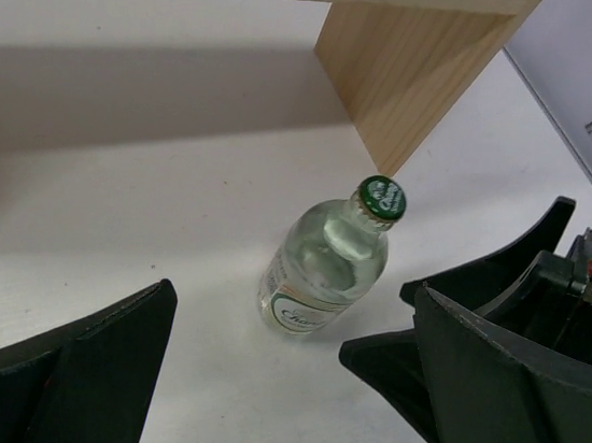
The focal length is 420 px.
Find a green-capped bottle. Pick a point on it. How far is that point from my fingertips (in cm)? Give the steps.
Where the fingertips would meet: at (292, 294), depth ≈ 14.9 cm
Green-capped bottle: at (330, 258), depth ≈ 24.4 cm
Ahead = object depth − fingertip depth = 24.4 − 14.9 = 9.5 cm
Right of the fingertips ≈ 1.8 cm
Down from the fingertips ≈ -1.0 cm
Total distance = √(ahead² + right² + down²) = √(9.5² + 1.8² + (-1.0)²) = 9.7 cm
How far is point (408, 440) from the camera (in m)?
0.34
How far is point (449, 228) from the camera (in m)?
0.46
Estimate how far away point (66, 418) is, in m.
0.09
